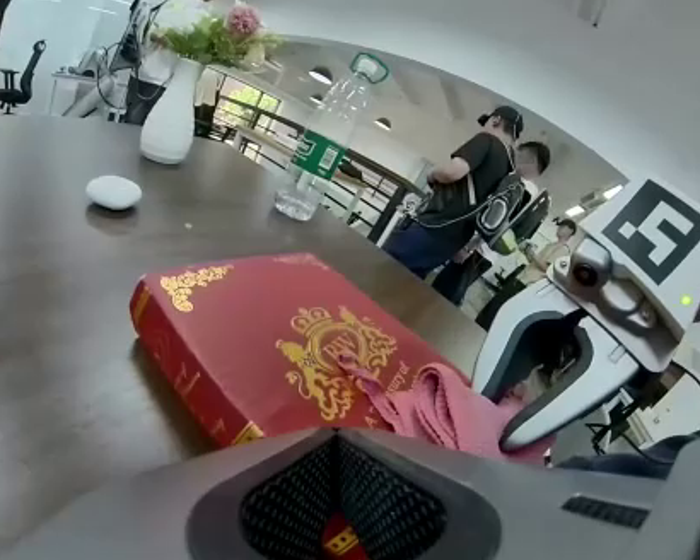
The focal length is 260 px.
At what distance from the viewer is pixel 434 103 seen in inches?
169.36

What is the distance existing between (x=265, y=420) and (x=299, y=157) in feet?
1.512

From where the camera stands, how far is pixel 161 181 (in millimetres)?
354

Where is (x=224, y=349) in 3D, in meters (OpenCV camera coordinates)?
(-0.064, 0.035, 0.119)

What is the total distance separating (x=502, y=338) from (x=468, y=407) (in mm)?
68

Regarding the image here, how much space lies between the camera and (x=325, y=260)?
40.7 cm

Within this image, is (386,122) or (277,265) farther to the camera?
(386,122)

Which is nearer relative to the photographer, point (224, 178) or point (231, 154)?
point (224, 178)

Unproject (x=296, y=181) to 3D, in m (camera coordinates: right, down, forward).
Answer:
(-0.101, -0.188, 0.471)

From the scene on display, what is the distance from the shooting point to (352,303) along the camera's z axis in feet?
0.738

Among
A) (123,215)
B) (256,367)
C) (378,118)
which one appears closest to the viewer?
(256,367)

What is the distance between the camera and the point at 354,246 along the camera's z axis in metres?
0.546

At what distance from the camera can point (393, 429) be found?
0.132 m

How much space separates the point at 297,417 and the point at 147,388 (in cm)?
9.5

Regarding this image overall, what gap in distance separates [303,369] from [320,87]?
5.614m

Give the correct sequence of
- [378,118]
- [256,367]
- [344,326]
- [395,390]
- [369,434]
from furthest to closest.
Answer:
[378,118] > [344,326] > [395,390] > [256,367] > [369,434]

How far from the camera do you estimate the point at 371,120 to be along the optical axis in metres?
4.603

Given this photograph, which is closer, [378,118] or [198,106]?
[198,106]

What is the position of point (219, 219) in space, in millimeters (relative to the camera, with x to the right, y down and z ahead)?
(-188, -90, 344)

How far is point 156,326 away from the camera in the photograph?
116 millimetres

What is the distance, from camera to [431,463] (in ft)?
0.210

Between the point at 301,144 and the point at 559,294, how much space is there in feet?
1.509

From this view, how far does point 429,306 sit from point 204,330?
0.421m
